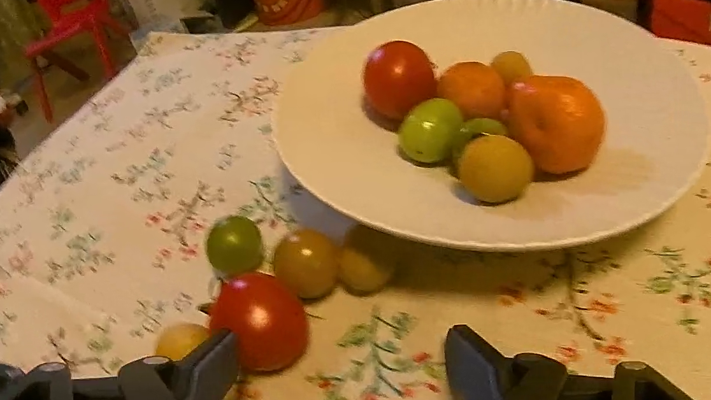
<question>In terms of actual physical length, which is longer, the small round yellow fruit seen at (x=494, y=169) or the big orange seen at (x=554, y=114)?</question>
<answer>The big orange</answer>
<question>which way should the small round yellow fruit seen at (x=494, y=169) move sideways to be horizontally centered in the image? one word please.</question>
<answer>Left</answer>
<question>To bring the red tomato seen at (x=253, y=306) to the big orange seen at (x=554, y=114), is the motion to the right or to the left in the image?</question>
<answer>Right</answer>
